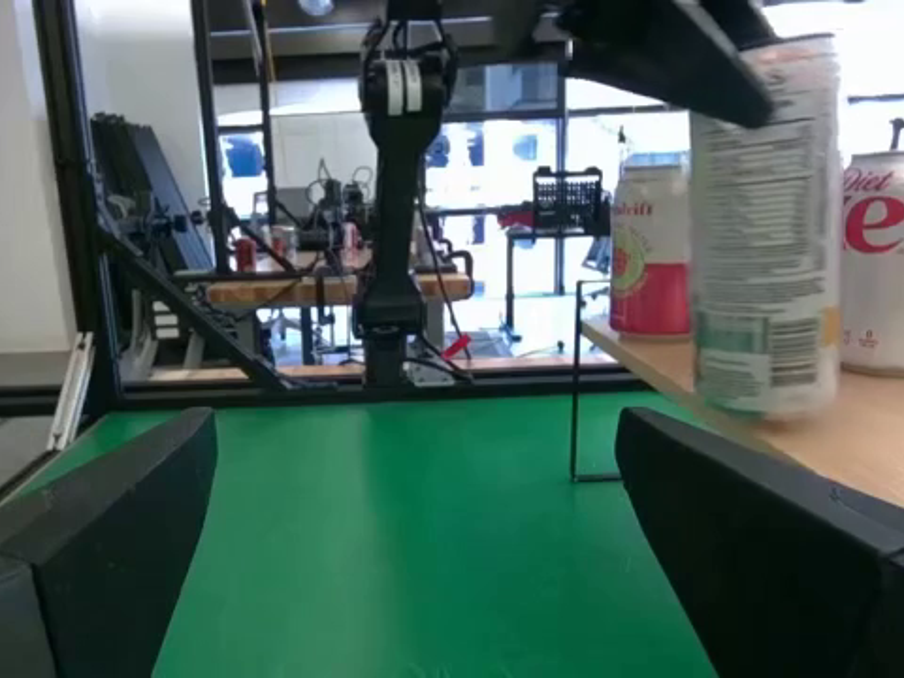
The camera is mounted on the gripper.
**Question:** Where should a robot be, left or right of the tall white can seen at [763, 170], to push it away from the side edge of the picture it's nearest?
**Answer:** Right.

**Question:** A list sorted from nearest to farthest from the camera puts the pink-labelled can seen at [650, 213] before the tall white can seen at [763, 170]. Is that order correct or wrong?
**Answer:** Wrong.

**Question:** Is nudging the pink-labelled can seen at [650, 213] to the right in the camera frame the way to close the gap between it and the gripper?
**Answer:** No.

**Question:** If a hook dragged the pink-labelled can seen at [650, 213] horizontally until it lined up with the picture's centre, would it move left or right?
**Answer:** Left.

